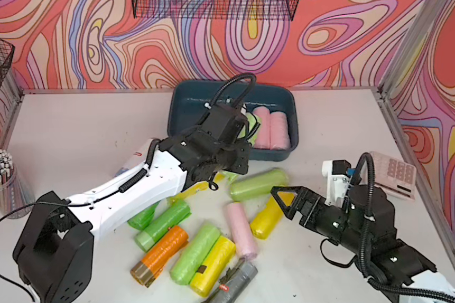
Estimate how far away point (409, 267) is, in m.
0.578
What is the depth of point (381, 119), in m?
1.170
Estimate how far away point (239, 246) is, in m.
0.868
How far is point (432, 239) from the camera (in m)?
0.928
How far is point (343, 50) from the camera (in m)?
1.154
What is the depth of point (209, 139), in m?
0.648
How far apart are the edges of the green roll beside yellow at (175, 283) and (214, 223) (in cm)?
15.3
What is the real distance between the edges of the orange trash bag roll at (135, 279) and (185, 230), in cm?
15.1
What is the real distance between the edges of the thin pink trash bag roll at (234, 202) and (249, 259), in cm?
13.7
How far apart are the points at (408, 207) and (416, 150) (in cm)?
24.2
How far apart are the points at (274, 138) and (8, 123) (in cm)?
80.1
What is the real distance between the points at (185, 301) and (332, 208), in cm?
36.5
